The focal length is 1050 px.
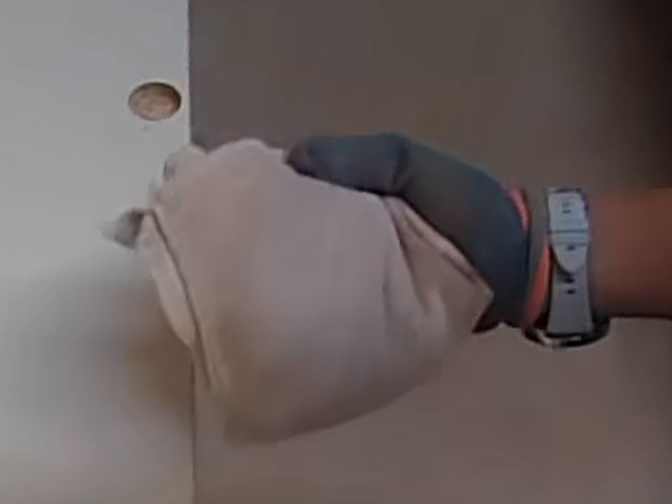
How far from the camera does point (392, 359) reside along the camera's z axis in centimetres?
46.3

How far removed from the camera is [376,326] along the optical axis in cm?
46.0

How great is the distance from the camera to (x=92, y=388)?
1.894 feet

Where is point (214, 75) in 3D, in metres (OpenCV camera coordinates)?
(-0.215, -0.309, 1.854)

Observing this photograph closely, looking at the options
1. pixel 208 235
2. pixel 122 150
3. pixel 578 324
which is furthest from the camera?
pixel 122 150

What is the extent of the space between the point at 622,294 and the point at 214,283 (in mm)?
195

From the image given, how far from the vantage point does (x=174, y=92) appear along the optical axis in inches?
27.53

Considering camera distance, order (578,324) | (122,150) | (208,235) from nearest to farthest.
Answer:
(208,235), (578,324), (122,150)

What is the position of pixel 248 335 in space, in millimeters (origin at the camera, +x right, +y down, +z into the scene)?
(-37, 35, 438)

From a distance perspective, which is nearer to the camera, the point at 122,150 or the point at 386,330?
the point at 386,330

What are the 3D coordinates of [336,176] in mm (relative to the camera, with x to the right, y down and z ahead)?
(0, -35, 499)

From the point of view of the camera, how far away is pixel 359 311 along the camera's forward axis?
0.459 metres

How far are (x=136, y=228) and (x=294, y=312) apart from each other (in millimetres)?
75

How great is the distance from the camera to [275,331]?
1.455ft

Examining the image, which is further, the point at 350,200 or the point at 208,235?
the point at 350,200

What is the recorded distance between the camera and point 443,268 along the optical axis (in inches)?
18.42

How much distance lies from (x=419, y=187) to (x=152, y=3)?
1.070 ft

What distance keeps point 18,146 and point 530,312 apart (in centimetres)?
41.9

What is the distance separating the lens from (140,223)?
42.1 cm

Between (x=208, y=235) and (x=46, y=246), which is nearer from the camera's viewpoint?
(x=208, y=235)

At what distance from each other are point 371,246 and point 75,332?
7.63 inches

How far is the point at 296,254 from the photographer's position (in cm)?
45.3
